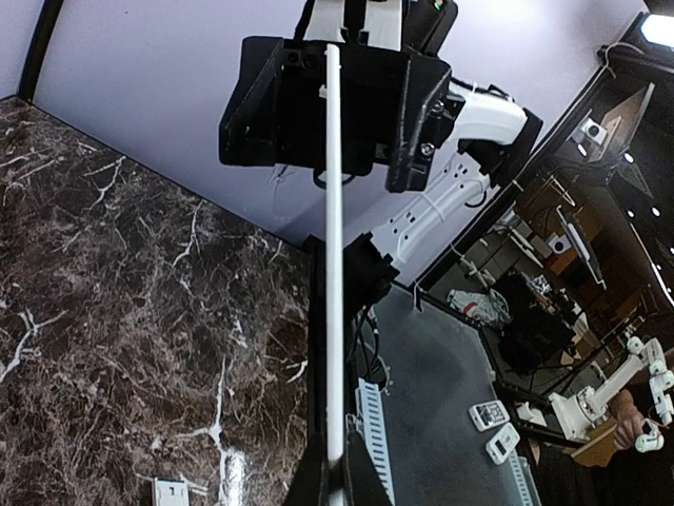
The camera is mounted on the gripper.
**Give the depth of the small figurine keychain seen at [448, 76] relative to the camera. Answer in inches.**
Small figurine keychain not visible

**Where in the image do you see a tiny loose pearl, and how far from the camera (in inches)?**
No tiny loose pearl visible

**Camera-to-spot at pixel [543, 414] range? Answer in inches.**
29.8

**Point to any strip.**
[334, 265]

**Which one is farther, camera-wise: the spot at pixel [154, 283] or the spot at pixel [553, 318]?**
spot at pixel [553, 318]

